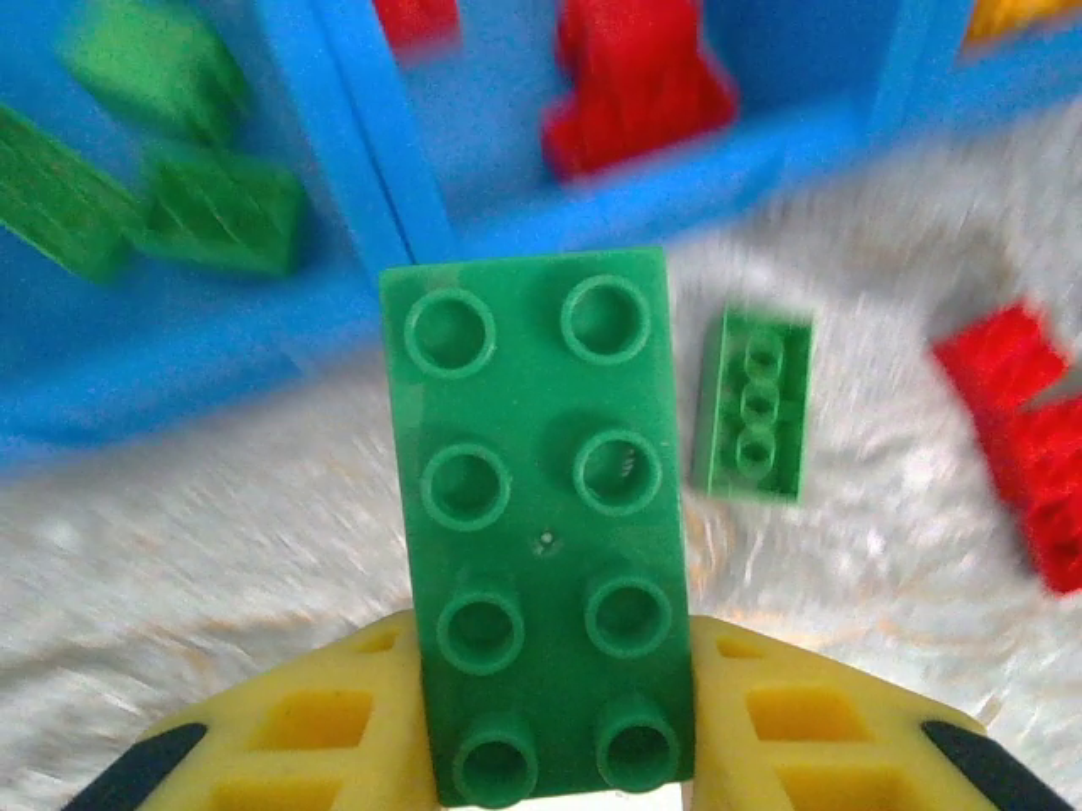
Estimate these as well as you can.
> Say the blue bin at column 103, row 364 is blown rightward. Does it drift toward the middle or the edge of the image?
The middle
> To guide a person at the camera from the green brick at column 531, row 364 to the green lego at column 753, row 397, do I say go left or right?
Right
> Seen from behind a backlit sign showing this photo, does the green lego at column 753, row 397 appear to the right or left of the green brick at column 531, row 364?
Left
